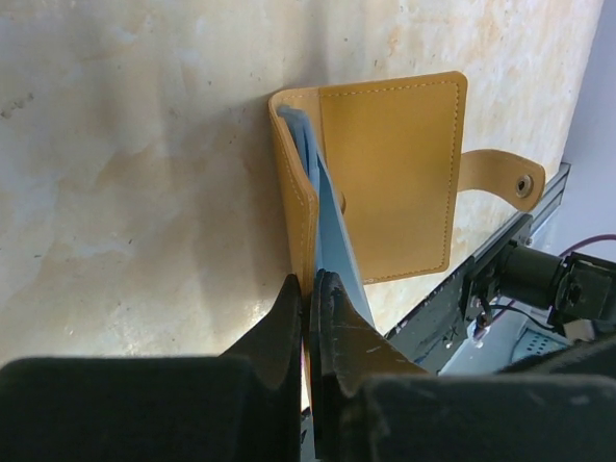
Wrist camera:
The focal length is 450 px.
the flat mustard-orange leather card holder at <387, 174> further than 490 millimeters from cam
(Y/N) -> N
